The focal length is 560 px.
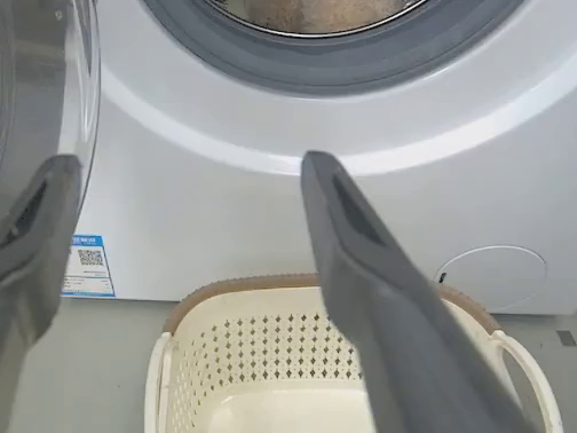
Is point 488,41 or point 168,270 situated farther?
point 168,270

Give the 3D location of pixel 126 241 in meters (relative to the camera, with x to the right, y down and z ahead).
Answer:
(-0.176, 0.029, 0.601)

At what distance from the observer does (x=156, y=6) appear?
0.43 meters

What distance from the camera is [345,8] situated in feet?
1.94

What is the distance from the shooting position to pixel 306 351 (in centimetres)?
62.0

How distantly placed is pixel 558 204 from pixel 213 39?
0.36m

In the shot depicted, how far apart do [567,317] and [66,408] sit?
1.944 ft

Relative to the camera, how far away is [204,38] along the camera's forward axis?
45.5cm

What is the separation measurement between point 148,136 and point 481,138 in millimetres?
299

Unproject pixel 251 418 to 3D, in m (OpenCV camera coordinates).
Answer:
(-0.042, 0.210, 0.617)

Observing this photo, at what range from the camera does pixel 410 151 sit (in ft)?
1.76

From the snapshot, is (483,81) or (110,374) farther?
(110,374)

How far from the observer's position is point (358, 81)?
1.618 feet

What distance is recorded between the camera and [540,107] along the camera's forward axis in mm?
497

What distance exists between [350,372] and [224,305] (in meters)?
0.18

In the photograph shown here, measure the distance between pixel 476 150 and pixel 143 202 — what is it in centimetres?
31.9

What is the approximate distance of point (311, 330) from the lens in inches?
23.71

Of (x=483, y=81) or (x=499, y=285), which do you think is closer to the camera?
(x=483, y=81)

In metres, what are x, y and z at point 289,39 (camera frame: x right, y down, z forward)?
(0.001, -0.166, 0.518)

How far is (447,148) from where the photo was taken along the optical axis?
1.737ft

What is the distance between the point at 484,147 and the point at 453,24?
11.9cm
